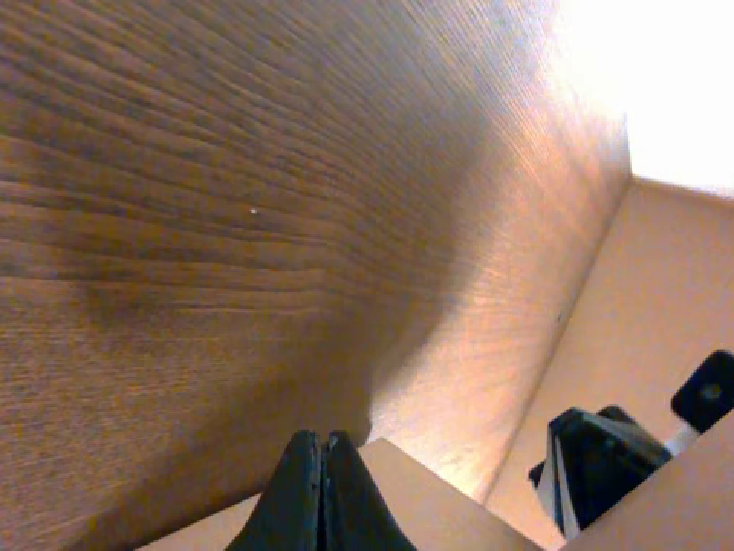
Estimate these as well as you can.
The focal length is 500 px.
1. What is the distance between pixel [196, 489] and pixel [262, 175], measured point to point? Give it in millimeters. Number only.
108
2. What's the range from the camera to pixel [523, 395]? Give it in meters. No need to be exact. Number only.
0.72
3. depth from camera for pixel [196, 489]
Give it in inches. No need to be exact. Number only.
6
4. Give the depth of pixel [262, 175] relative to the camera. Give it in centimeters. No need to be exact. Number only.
14
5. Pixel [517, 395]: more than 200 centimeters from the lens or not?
no
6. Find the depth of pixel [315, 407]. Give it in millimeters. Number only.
213
